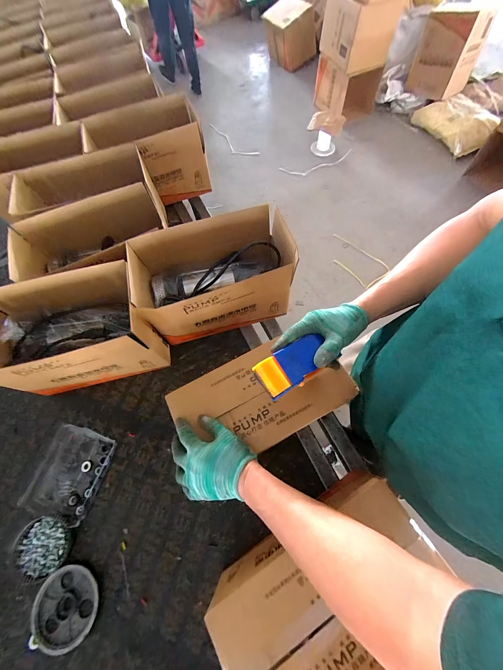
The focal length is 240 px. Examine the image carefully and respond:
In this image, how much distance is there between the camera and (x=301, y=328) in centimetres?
40.2

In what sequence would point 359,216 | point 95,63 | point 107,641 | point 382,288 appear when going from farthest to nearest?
point 359,216
point 95,63
point 107,641
point 382,288

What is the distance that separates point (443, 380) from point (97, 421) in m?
0.70

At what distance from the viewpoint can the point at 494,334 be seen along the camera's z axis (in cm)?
19.2

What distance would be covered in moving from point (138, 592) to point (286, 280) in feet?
2.25

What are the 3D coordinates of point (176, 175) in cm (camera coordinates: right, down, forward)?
(-24.4, -52.2, 79.8)

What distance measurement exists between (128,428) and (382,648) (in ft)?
1.85

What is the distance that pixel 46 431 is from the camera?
59.2 cm

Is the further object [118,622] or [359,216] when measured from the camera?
[359,216]

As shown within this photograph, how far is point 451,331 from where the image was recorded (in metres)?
0.24

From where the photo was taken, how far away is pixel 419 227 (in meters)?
1.66

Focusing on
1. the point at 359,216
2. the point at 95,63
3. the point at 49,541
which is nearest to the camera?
the point at 49,541

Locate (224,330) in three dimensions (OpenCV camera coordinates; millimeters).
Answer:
(-74, -13, 665)

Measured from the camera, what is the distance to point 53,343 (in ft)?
1.81

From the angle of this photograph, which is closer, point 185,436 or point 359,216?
point 185,436

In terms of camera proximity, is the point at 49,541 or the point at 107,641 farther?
the point at 49,541

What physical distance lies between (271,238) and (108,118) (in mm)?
675

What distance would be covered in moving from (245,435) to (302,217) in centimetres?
189.7

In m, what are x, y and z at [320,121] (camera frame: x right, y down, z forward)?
(0.560, -1.727, 1.970)

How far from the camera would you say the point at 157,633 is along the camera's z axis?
17.77 inches

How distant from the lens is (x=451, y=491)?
22.3 cm

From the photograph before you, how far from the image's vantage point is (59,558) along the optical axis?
0.49 m

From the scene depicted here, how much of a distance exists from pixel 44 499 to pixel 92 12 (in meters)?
1.68
